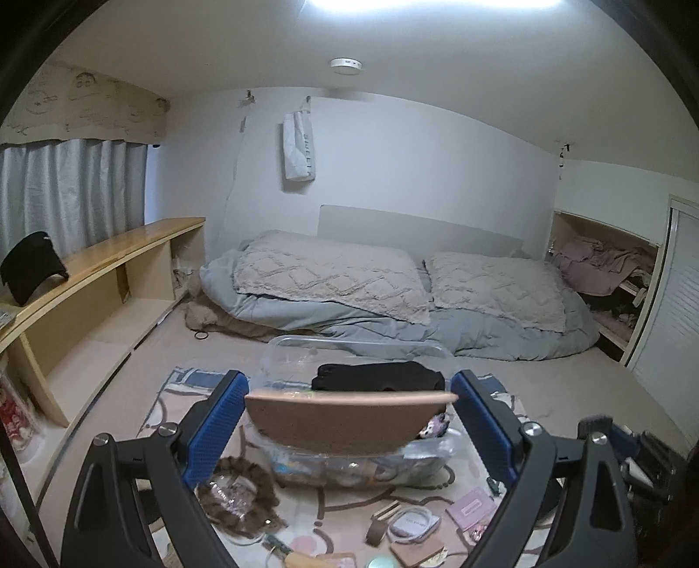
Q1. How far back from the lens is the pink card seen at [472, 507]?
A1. Around 0.363 m

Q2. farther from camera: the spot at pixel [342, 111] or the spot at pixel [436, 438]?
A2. The spot at pixel [342, 111]

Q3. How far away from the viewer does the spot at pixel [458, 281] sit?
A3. Around 0.994 m

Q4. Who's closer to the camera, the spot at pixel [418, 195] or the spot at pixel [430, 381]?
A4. The spot at pixel [430, 381]

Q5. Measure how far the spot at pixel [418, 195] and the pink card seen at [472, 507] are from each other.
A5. Around 1.234 m

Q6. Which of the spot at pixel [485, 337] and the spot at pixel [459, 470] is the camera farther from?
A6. The spot at pixel [485, 337]

